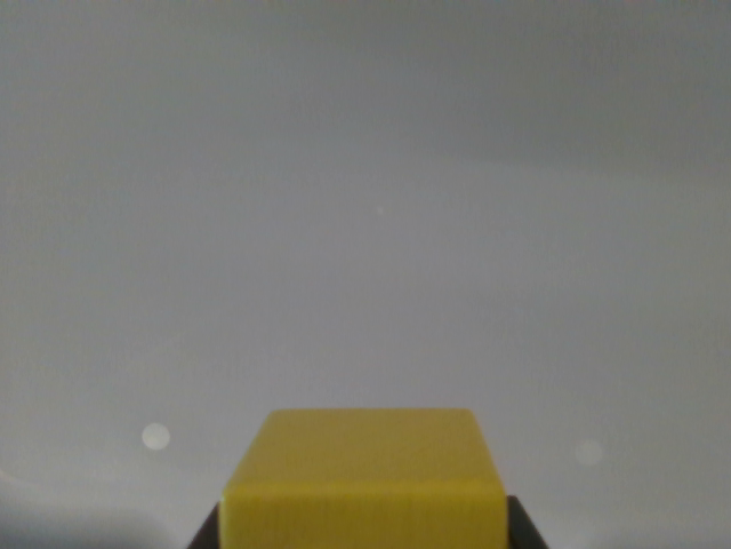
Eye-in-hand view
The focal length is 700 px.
more distant: point x=327, y=512 or point x=134, y=394 ... Point x=134, y=394.
d(point x=327, y=512, point x=308, y=350) ... 11.8 inches.
point x=444, y=389 range from camera ... 15.7 inches.
point x=308, y=350 z-depth ... 15.8 inches.
Distance (point x=547, y=347, point x=118, y=76) ... 11.3 inches.
